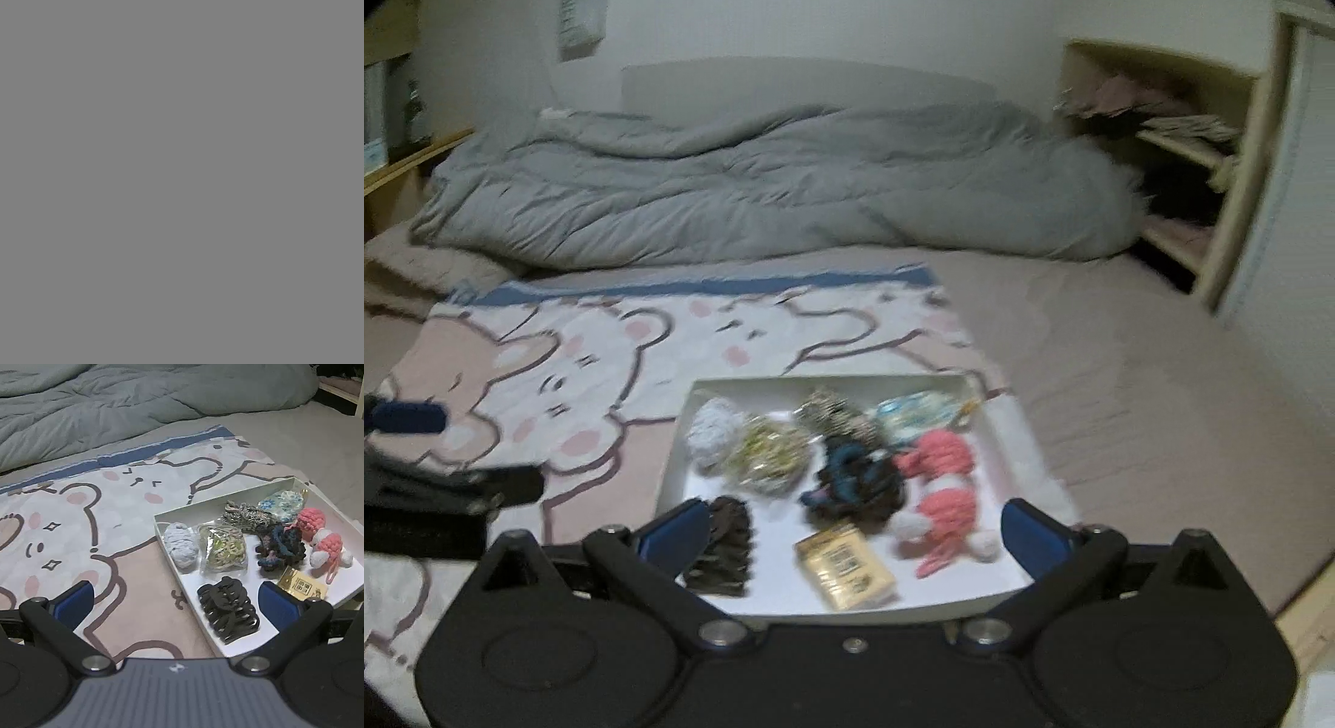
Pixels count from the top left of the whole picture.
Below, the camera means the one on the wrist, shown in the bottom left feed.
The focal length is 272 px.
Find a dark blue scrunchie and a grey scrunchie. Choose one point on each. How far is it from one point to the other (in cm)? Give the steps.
Dark blue scrunchie: pixel (282, 547), depth ≈ 38.3 cm
Grey scrunchie: pixel (182, 548), depth ≈ 41.0 cm
Gap in the image plane ≈ 14.9 cm
Depth gap = 41.0 − 38.3 = 2.7 cm
Distance = √(gap in the image plane² + depth gap²) = √(14.9² + 2.7²) = 15.1 cm
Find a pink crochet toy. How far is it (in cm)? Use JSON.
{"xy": [322, 538], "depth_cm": 39.4}
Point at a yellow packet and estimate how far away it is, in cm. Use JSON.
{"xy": [303, 587], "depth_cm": 35.0}
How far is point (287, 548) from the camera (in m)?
0.386
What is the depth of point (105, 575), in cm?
41.3
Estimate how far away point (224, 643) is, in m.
0.323
